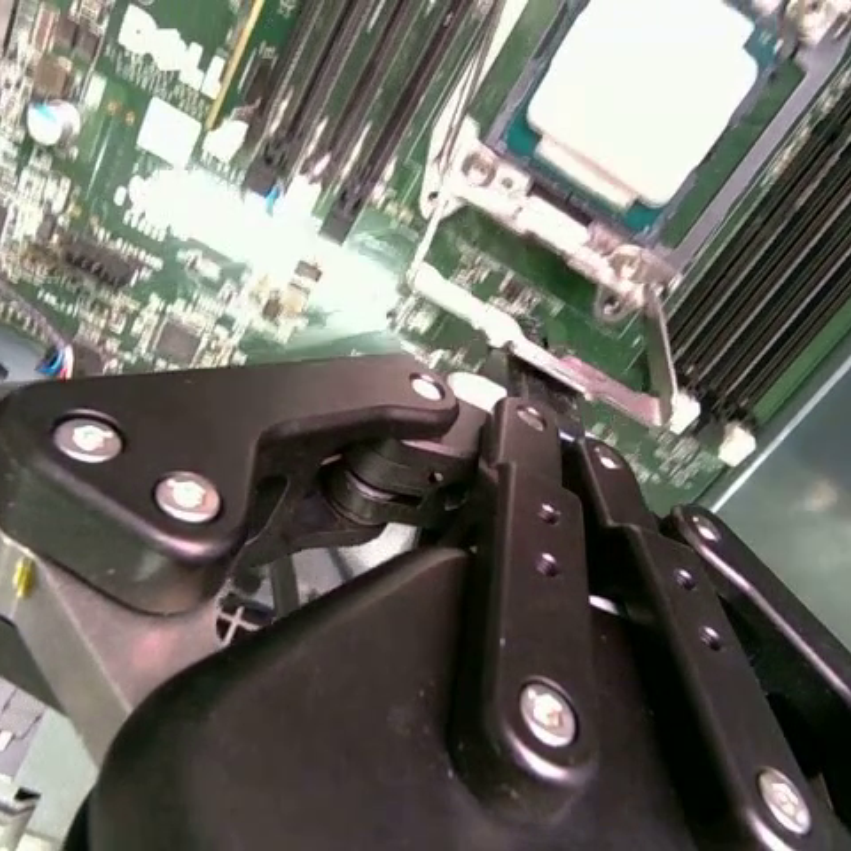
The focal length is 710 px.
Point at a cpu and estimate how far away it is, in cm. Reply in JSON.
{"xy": [651, 96], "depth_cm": 16.4}
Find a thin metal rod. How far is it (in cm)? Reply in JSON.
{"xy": [658, 353], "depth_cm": 19.1}
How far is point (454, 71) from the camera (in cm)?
16.8
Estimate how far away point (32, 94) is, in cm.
17.2
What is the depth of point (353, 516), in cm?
10.9
